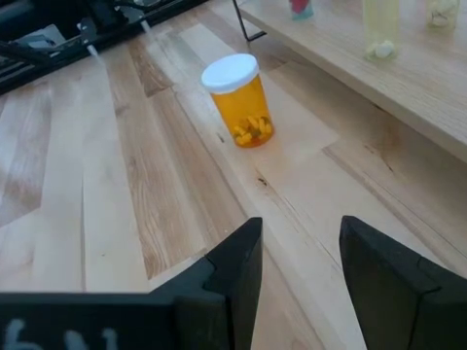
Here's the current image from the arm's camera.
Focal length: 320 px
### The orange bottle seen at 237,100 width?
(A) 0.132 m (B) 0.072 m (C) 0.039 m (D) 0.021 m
C

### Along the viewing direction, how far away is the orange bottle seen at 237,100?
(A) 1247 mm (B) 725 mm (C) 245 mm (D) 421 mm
C

